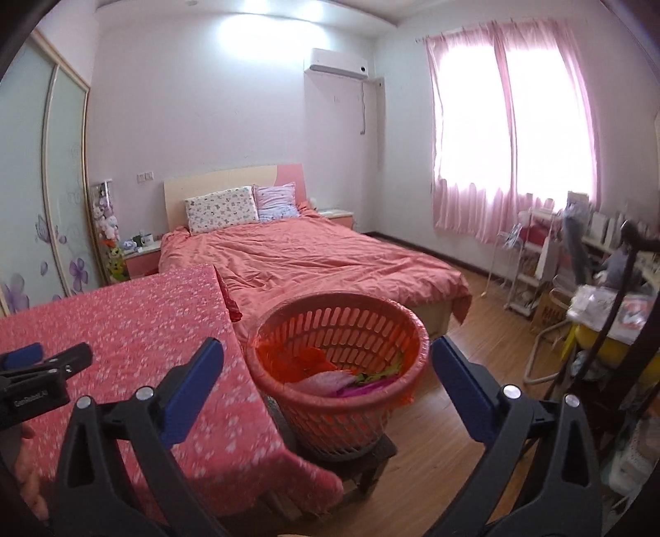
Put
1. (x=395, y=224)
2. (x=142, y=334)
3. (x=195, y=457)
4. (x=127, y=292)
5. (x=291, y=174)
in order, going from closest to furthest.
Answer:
(x=195, y=457) < (x=142, y=334) < (x=127, y=292) < (x=291, y=174) < (x=395, y=224)

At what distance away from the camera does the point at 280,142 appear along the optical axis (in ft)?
8.218

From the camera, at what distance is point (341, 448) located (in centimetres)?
35.6

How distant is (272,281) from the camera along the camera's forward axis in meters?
1.147

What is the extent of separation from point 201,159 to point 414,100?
2.472 metres

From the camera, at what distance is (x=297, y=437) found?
15.93 inches

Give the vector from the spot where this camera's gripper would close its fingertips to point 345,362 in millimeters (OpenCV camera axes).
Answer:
(37, 170, 415)

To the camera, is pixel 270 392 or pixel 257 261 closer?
pixel 270 392

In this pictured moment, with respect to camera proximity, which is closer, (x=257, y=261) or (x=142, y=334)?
(x=142, y=334)

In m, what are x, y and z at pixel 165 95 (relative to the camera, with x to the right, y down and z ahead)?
(-1.639, -1.753, 1.678)

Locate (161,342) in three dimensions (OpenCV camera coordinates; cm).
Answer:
(-26.4, 11.4, 32.6)

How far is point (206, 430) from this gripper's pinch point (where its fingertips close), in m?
0.194

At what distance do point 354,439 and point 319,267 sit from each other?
40.10 inches

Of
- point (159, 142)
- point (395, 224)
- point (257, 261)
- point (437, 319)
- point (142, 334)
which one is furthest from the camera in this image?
point (395, 224)

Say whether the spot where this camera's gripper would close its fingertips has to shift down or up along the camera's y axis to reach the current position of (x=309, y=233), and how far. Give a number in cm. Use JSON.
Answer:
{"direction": "up", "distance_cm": 32.3}

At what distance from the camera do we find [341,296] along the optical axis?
500mm

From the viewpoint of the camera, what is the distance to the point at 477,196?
2063 millimetres

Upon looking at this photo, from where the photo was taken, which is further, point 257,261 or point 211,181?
point 211,181

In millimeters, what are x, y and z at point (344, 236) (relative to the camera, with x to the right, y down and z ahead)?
(115, -243, 1832)

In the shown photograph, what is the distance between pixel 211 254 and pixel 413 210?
229.9 centimetres

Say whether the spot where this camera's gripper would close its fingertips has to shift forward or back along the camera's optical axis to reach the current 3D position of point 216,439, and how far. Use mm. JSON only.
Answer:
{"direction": "forward", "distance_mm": 63}

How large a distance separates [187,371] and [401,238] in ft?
10.598

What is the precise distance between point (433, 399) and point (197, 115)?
297.5 cm

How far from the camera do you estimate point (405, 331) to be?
1.378 feet

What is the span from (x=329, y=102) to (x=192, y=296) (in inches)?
118.10

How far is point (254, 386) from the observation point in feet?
0.885

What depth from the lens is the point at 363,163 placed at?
10.251ft
